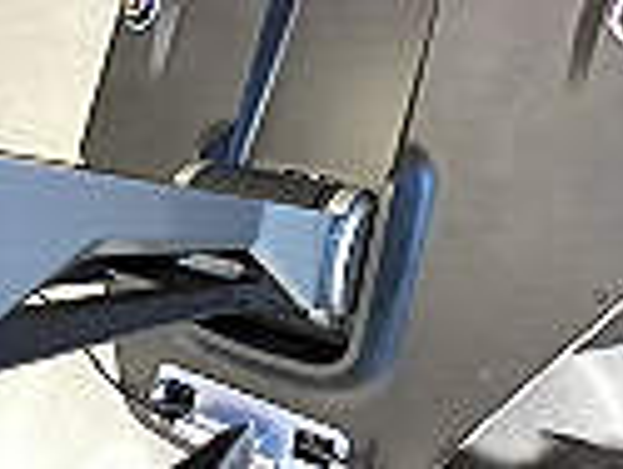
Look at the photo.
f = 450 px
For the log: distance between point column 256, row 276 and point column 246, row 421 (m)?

It comes to 0.219 m.

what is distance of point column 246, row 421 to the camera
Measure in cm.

It's 44.6 cm away.

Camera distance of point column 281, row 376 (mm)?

Around 433 mm.

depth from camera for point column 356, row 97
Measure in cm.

Approximately 48.4 cm.

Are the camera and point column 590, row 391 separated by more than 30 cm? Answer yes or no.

Yes

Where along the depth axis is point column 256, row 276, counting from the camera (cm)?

29.6 cm, roughly.

